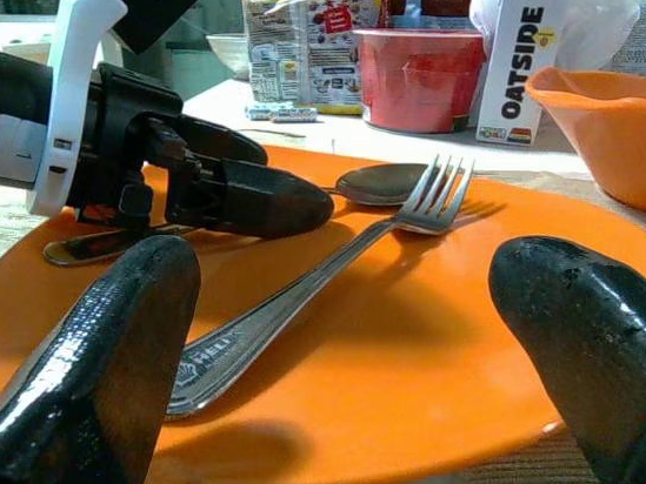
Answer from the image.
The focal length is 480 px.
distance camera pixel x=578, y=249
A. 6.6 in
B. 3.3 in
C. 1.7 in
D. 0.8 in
B
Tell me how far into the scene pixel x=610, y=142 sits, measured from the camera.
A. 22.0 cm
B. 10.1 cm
A
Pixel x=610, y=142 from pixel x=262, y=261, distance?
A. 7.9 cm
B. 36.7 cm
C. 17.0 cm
C
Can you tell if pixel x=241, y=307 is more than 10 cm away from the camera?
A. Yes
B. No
A
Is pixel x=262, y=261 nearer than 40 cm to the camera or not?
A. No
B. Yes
B
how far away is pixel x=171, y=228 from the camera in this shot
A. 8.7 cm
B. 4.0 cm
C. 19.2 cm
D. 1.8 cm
C
